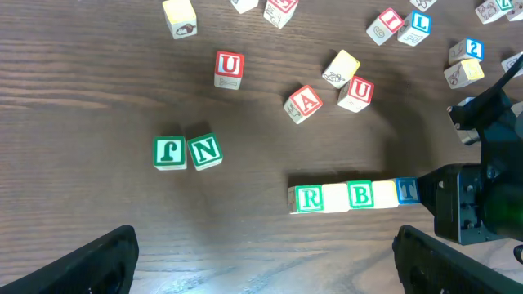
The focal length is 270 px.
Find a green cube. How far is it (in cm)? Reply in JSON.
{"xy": [169, 153], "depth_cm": 26.1}
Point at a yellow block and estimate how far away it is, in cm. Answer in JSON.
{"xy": [471, 65], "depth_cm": 36.2}
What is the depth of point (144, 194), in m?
0.28
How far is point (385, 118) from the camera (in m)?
0.35
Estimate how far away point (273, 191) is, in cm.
30.4
